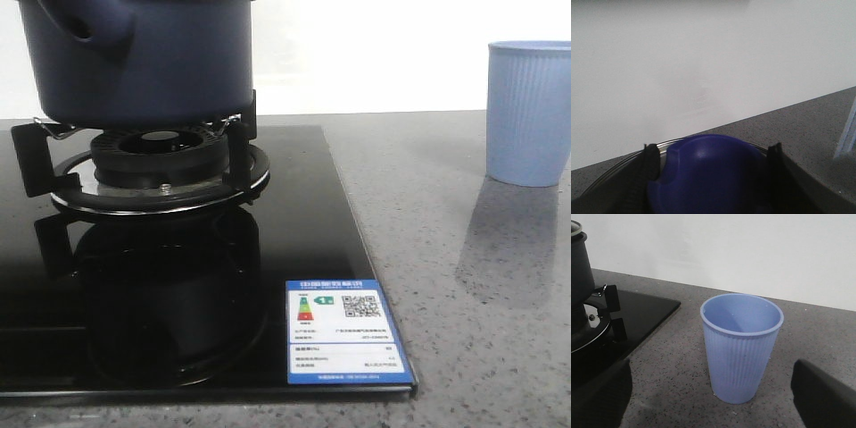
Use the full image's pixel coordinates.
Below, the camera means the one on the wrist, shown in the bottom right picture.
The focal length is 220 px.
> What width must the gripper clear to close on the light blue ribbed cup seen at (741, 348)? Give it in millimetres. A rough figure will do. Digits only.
69
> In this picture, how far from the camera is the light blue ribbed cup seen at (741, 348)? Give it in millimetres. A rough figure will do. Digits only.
192
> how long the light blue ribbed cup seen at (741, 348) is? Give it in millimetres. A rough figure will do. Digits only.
117
